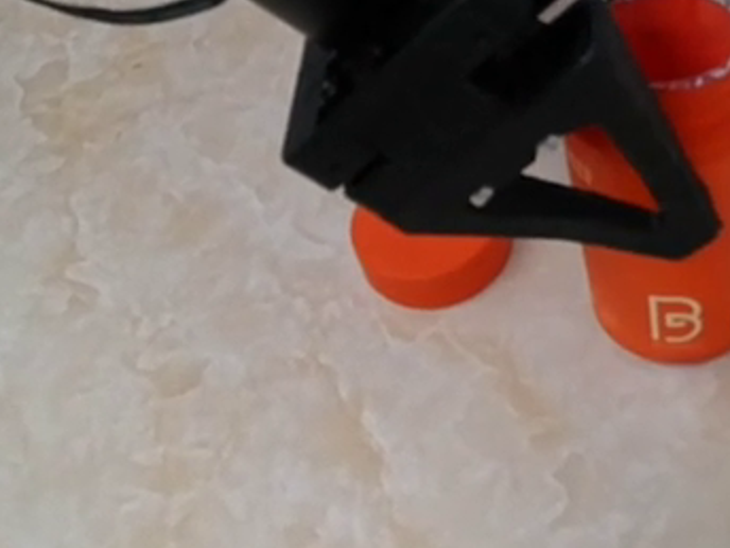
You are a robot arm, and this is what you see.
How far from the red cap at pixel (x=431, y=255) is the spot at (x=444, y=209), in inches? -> 4.3 inches.
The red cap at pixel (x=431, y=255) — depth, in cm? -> 34.1 centimetres.
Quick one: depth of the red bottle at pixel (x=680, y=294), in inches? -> 11.0 inches.
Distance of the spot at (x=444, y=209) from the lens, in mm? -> 232 millimetres.
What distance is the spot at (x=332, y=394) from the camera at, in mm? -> 341 millimetres.
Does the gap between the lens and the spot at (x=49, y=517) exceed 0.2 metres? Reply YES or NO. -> YES.
